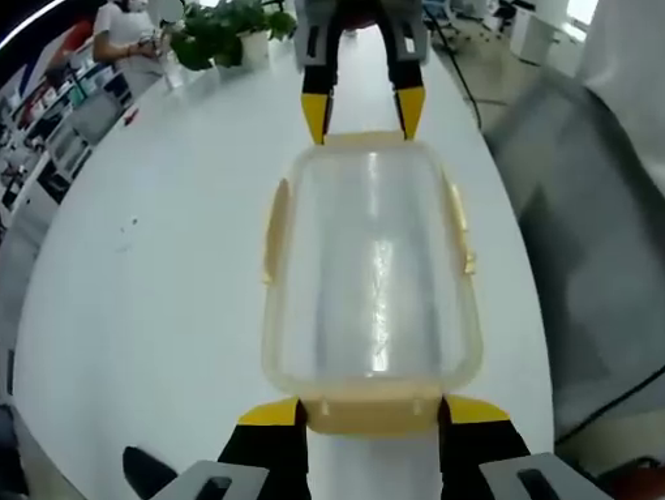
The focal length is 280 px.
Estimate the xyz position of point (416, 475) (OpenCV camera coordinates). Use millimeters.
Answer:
(67, 198, 175)

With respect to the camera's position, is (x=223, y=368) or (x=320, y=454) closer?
(x=320, y=454)

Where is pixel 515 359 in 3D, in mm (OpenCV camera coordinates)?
(176, 106, 211)

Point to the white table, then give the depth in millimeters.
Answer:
[144, 295], 318 millimeters

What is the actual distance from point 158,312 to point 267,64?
0.703m

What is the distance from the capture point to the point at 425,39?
0.510ft

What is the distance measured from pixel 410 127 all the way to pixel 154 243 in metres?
0.381

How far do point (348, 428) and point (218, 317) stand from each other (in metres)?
0.223

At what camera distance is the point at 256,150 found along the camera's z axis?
0.426 m

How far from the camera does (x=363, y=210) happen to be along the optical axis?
0.756 feet

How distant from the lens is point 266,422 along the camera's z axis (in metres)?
0.082

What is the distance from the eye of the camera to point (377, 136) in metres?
0.211

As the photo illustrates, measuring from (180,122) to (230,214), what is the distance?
0.424 metres

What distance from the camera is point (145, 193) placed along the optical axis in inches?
17.20

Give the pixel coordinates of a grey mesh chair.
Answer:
[597,217]

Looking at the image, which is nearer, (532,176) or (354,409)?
(354,409)

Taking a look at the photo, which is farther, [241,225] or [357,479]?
[241,225]

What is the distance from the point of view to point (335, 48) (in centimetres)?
17.4

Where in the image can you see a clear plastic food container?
(372, 269)

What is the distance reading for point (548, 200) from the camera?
279 millimetres
